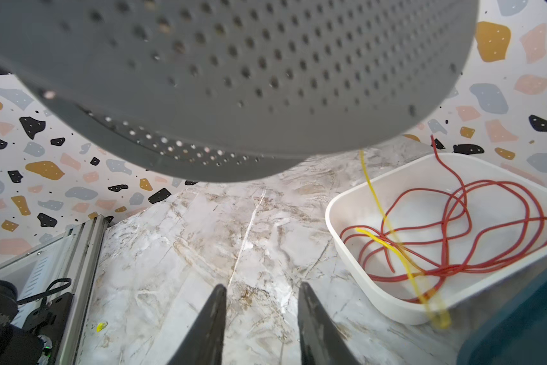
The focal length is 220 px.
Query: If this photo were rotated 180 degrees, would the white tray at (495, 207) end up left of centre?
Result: yes
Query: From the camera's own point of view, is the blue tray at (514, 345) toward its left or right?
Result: right
